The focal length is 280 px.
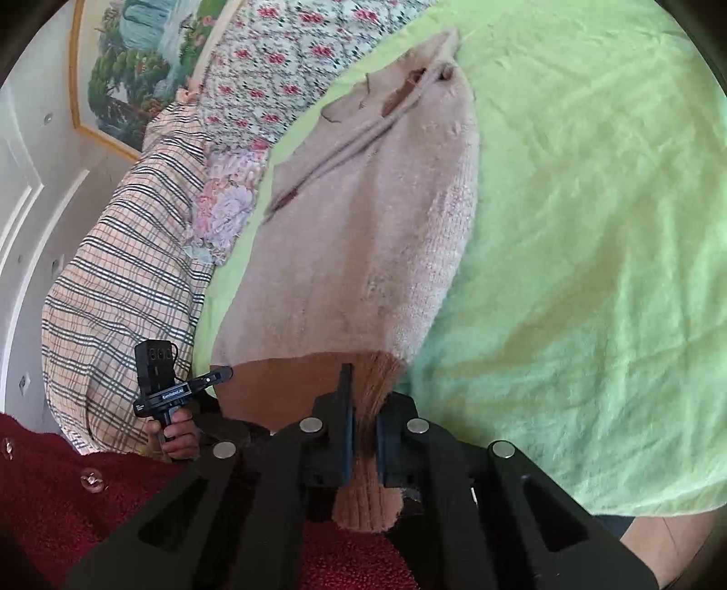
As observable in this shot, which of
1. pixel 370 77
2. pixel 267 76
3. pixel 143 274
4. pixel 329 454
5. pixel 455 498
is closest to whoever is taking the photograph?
pixel 455 498

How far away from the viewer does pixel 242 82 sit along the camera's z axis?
0.536 meters

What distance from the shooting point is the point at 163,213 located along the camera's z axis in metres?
0.694

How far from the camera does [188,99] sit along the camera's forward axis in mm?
708

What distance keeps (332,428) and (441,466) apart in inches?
1.39

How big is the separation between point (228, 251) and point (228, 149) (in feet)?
1.218

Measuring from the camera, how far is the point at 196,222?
76.6 cm

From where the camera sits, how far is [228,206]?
76.4 cm

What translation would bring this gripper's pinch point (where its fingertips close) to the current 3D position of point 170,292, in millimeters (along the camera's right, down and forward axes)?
(-531, -71, 542)

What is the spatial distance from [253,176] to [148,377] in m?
0.706

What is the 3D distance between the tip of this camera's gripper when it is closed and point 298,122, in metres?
0.759

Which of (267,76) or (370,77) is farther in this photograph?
(267,76)

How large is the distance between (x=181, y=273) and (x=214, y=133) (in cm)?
47.9

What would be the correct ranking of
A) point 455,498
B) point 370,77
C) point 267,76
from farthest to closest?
1. point 267,76
2. point 370,77
3. point 455,498

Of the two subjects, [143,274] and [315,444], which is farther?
[143,274]

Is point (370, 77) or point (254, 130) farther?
point (254, 130)

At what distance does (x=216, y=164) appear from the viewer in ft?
2.556

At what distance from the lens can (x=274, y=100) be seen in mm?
594

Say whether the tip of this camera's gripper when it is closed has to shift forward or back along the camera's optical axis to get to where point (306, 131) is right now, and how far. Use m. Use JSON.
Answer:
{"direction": "forward", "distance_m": 0.457}

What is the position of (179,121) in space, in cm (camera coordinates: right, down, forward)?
(-64.8, -65.8, 70.8)

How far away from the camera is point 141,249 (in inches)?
24.47

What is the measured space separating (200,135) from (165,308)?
59.6 centimetres

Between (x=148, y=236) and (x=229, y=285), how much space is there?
36.7 cm

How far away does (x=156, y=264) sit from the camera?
2.156 ft

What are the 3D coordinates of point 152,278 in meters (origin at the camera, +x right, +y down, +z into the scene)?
(-0.576, -0.072, 0.639)

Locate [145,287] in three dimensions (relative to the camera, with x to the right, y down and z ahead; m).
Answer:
(-0.584, -0.046, 0.616)

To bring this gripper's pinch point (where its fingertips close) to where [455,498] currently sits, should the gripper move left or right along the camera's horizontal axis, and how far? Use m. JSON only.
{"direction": "right", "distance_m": 0.021}
